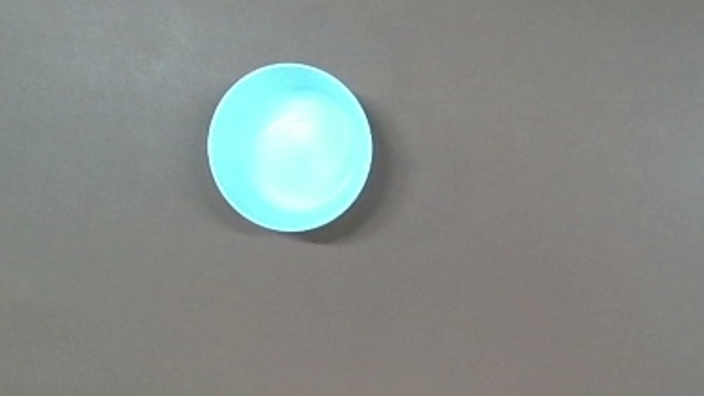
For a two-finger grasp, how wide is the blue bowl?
119 mm

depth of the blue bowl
555 mm

